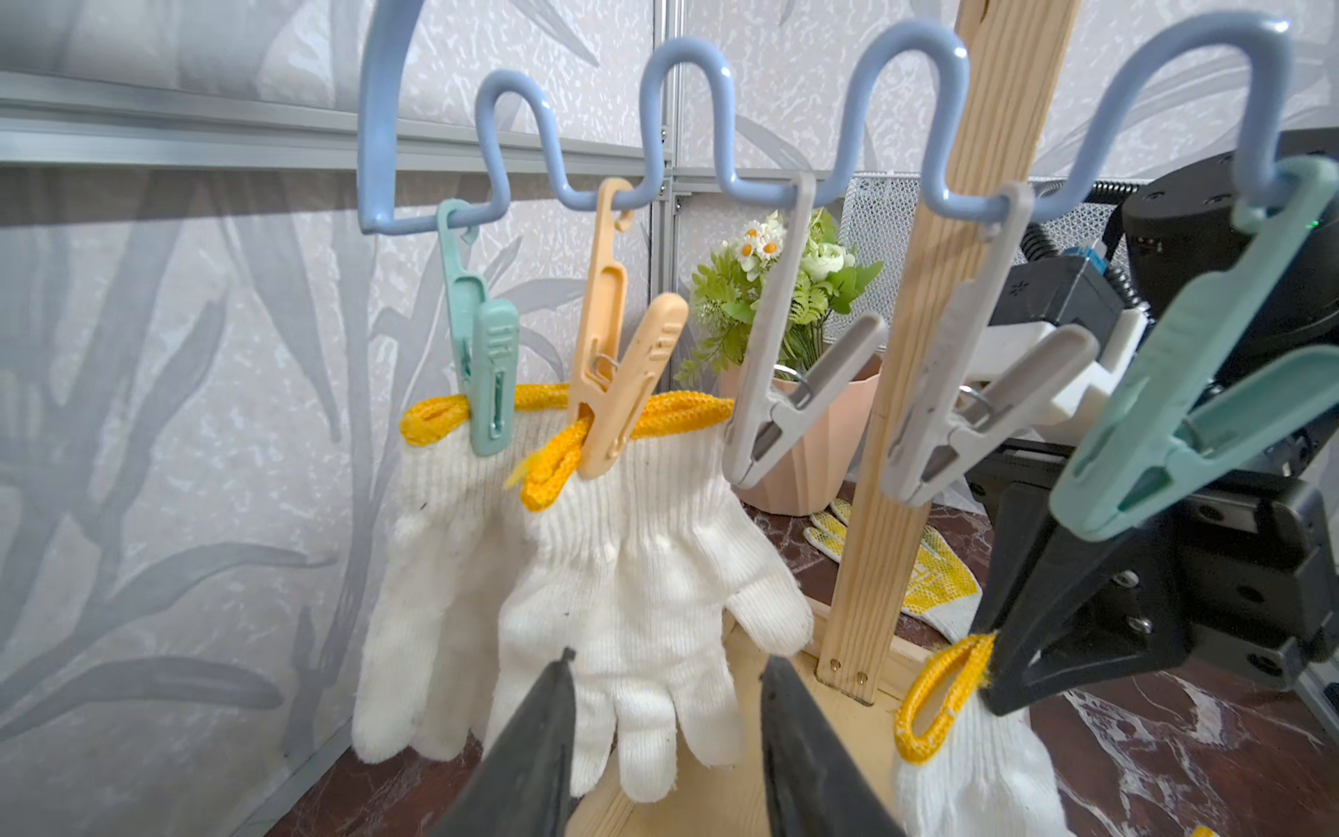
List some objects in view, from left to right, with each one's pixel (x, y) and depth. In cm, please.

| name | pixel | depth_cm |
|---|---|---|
| orange clothespin | [616, 392] | 12.3 |
| potted plant | [726, 290] | 48.3 |
| wooden stand | [860, 674] | 38.1 |
| yellow dotted glove | [942, 593] | 48.9 |

